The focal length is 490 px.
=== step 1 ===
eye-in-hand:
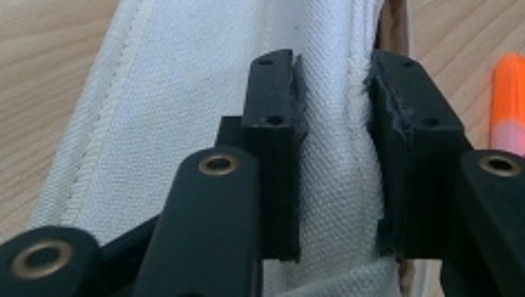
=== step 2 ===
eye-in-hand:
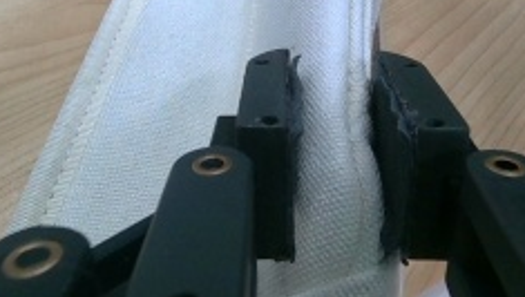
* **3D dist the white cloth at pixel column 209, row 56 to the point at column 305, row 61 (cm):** 7.8
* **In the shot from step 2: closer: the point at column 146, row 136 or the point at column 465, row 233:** point at column 465, row 233
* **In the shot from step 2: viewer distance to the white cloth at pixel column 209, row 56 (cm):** 19.3
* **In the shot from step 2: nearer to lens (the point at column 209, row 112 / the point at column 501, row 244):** point at column 501, row 244
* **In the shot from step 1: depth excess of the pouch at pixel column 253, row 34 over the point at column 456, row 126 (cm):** 11.6
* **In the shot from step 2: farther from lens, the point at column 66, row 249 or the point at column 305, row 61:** point at column 305, row 61
